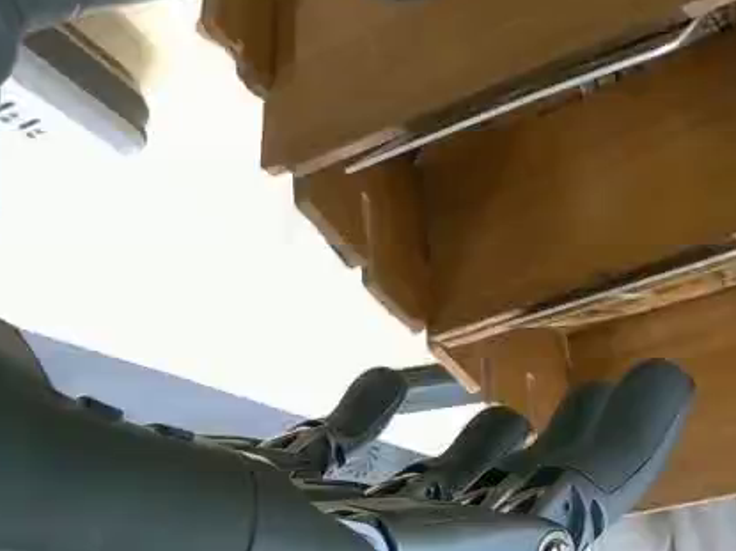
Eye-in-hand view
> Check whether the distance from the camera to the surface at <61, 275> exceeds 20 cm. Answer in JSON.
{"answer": true}
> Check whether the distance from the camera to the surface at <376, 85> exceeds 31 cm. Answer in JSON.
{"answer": false}
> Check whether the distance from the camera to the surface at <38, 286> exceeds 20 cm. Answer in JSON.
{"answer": true}
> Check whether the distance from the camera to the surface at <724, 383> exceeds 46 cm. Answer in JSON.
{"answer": false}
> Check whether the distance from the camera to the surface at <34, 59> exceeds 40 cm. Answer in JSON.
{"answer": false}
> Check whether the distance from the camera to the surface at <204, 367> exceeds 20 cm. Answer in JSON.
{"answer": true}
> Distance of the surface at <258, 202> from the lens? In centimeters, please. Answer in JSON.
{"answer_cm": 31.5}
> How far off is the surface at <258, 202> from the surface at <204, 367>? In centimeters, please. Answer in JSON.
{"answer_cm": 19.1}
